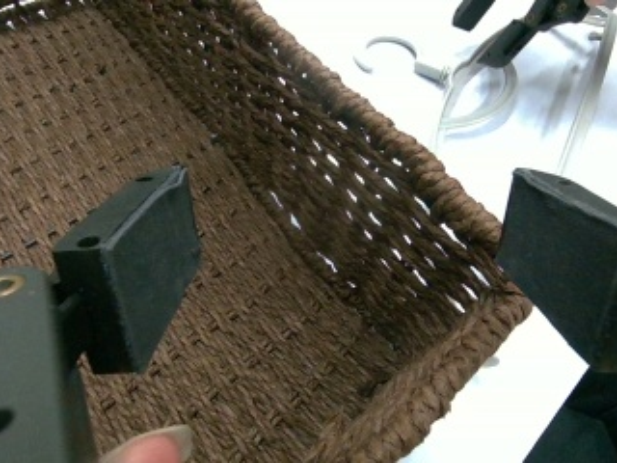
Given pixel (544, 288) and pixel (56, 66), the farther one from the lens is pixel (56, 66).
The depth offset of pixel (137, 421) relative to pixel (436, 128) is -12.1 cm.
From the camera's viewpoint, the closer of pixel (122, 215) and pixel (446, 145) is pixel (122, 215).
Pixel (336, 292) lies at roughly 23.0 cm from the camera.
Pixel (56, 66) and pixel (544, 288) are 33.7 cm apart.
